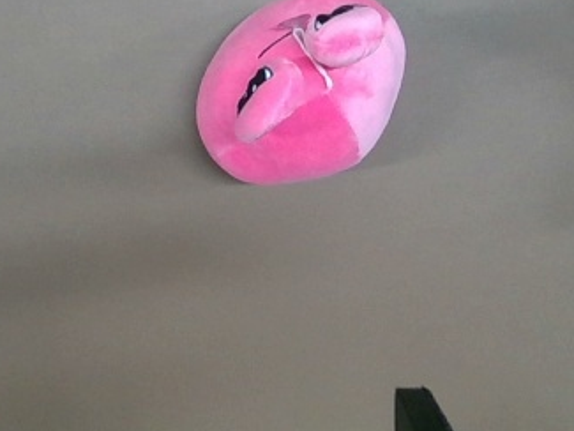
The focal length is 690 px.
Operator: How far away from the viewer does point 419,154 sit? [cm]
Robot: 67.7 cm.
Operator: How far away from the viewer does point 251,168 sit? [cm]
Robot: 57.1 cm.
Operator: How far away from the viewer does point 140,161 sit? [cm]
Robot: 66.3 cm.
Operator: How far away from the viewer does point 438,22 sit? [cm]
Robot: 64.2 cm.
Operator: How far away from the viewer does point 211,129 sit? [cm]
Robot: 57.3 cm.
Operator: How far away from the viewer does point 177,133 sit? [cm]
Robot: 65.7 cm.
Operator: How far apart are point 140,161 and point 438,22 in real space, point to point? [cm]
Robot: 31.6 cm.
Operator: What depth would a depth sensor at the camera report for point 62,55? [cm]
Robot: 62.9 cm.
